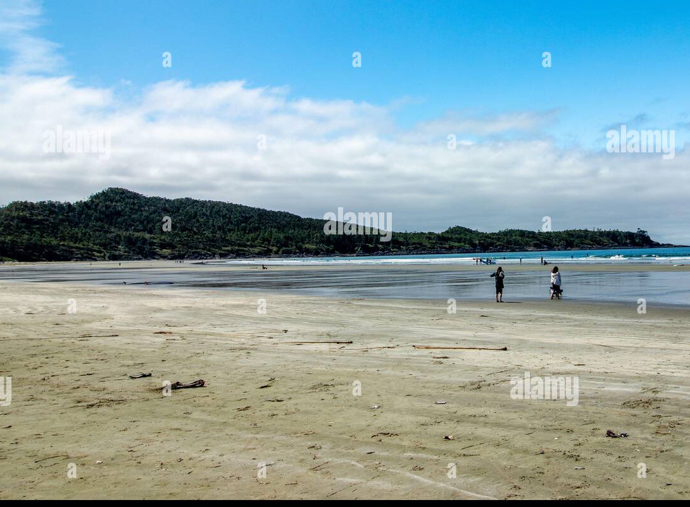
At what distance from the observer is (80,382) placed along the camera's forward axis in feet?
32.0

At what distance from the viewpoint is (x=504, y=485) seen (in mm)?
5241

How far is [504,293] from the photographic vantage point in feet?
104

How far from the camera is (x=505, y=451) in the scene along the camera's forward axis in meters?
6.12

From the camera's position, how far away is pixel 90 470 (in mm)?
5745

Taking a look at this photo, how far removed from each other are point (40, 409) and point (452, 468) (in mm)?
5919

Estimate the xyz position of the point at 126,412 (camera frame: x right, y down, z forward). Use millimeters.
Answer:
(-3051, 2232, 7912)

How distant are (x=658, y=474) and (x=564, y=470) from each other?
893 millimetres

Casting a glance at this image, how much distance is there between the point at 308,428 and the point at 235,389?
2.53 m

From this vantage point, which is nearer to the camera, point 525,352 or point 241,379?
point 241,379

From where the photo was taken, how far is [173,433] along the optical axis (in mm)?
6933

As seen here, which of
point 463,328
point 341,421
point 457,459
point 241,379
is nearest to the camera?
point 457,459

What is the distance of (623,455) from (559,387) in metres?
3.07

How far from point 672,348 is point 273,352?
9.20m

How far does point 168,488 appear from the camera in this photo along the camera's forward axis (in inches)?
207

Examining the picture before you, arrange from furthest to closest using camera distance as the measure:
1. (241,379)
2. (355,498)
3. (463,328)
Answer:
(463,328), (241,379), (355,498)

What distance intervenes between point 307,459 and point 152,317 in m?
16.0

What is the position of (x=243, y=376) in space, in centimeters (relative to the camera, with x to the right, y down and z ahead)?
(-183, 223, 1017)

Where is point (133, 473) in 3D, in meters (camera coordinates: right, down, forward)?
(-2.11, 2.21, 5.64)

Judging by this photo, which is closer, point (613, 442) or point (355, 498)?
point (355, 498)

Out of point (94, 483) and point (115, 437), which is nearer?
point (94, 483)

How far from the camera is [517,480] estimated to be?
5.34m

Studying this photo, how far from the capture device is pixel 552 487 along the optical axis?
5.18m
